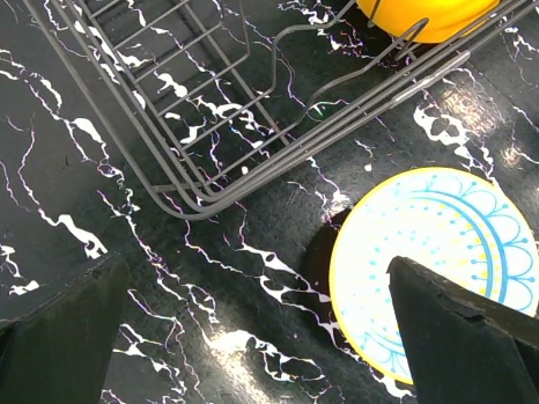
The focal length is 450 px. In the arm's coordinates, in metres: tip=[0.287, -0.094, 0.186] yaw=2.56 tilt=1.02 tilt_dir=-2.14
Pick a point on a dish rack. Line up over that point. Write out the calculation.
Dish rack: at (206, 117)
Spot straight below the gripper: (265, 272)
Gap right in the image ≈ -0.046 m
Gap up in the image ≈ 0.113 m
Image right, in the arm's axes = (cos(yaw), sin(yaw)) = (cos(2.56), sin(2.56)) = (-0.836, 0.549)
Image up, in the arm's axes = (-sin(yaw), cos(yaw)) = (-0.549, -0.836)
Move = gap right * image right + gap up * image up = -0.046 * (-0.836, 0.549) + 0.113 * (-0.549, -0.836) = (-0.024, -0.120) m
Target = tip + move = (0.287, -0.094) + (-0.024, -0.120) = (0.263, -0.214) m
Distance to move = sqrt((-0.024)^2 + (-0.120)^2) = 0.122 m
Lined up to begin with (within 0.02 m)? 0.122 >= 0.02, so no
